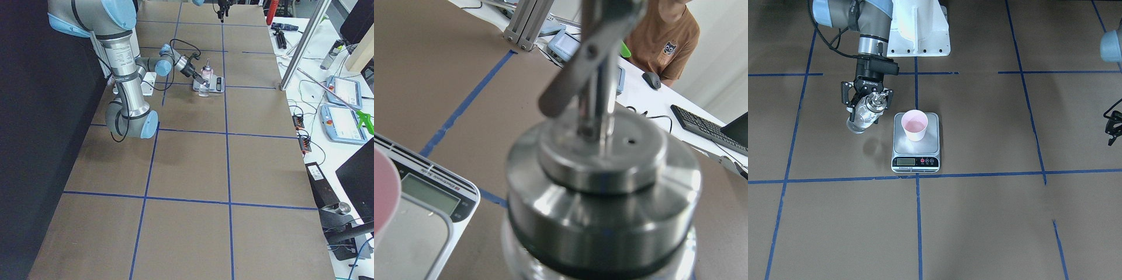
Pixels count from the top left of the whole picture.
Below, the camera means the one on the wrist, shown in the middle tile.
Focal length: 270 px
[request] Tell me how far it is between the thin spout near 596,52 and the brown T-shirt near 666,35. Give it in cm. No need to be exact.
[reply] 144 cm
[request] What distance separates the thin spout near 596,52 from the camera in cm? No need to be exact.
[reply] 11 cm
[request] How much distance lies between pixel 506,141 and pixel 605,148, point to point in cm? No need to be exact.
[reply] 27 cm
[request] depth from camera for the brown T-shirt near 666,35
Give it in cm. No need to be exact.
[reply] 136 cm
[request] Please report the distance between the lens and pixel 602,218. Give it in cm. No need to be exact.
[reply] 11 cm
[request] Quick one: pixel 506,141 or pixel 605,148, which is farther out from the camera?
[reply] Pixel 506,141
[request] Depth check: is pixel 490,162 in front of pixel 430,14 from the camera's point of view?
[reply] Yes
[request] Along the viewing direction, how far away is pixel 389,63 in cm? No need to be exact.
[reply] 37 cm
